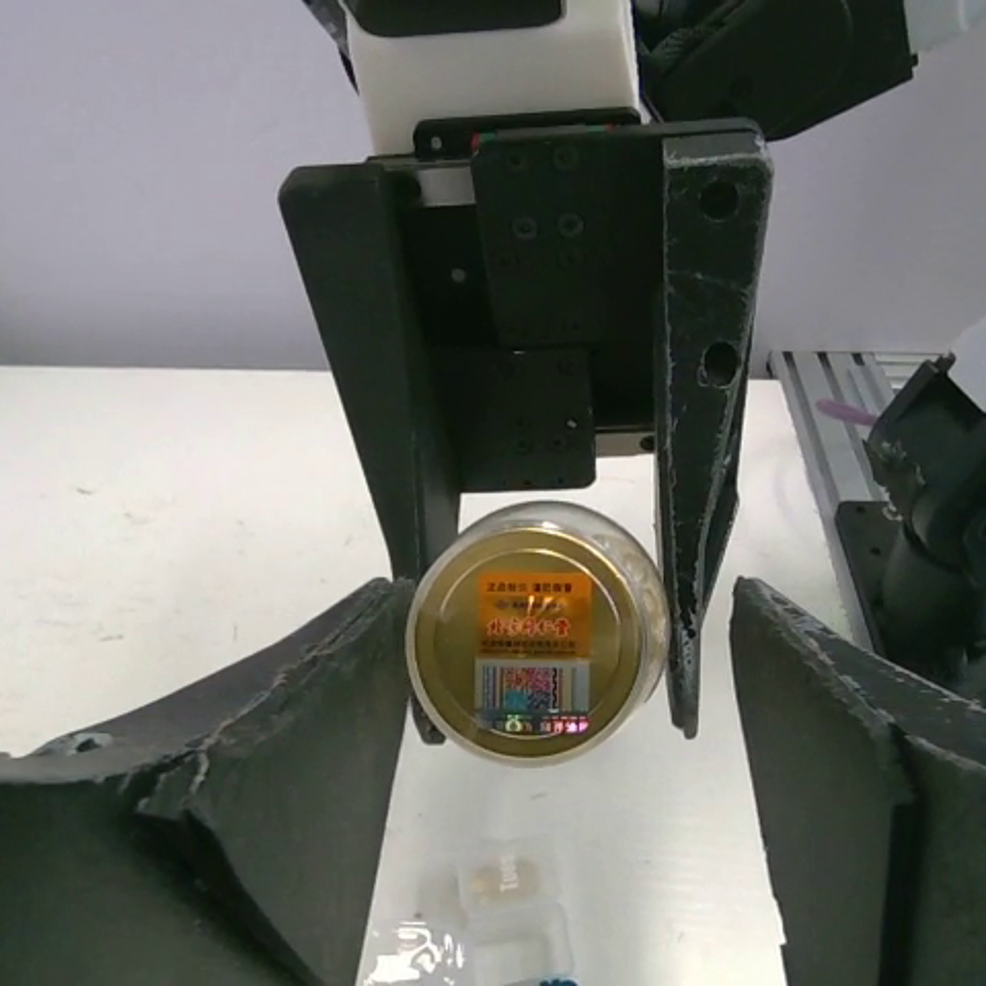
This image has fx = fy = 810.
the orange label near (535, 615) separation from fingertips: 2.1 cm.
